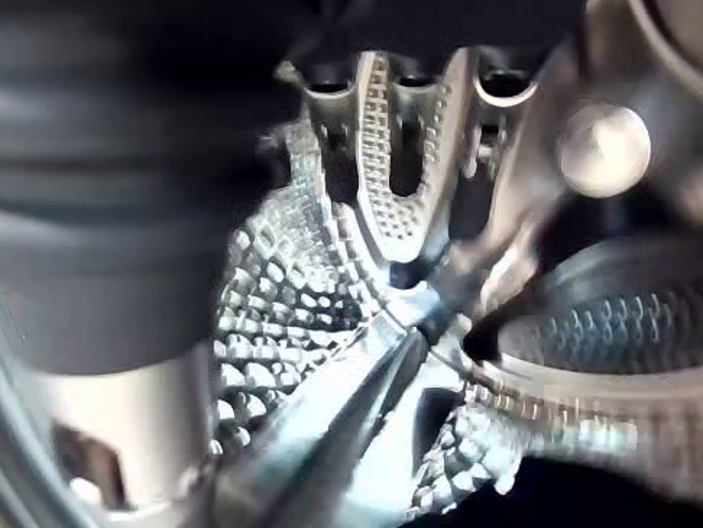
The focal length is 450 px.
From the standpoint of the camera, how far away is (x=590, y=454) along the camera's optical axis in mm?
105

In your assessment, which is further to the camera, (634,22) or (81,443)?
(634,22)

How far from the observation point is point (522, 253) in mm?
122

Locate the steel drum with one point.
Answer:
(294, 314)

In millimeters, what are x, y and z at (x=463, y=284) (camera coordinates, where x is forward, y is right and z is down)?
(124, 31, 6)

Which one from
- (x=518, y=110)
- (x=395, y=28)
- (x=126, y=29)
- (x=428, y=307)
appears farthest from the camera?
(x=428, y=307)

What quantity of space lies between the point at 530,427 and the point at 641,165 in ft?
0.241

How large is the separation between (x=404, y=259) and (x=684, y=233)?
2.88 inches

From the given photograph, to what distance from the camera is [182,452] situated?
0.064 meters

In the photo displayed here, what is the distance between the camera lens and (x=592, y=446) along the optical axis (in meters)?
0.106

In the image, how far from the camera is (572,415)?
4.38 inches

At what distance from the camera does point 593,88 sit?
0.117 metres

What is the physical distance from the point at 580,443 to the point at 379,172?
8.1 centimetres

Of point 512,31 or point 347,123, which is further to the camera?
point 347,123

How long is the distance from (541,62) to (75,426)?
9.0 cm

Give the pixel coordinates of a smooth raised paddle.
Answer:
[366,385]

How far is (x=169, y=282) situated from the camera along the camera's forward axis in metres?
0.053

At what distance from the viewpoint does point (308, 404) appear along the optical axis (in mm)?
113

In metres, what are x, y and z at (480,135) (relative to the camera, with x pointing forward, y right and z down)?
(0.097, 0.027, -0.027)
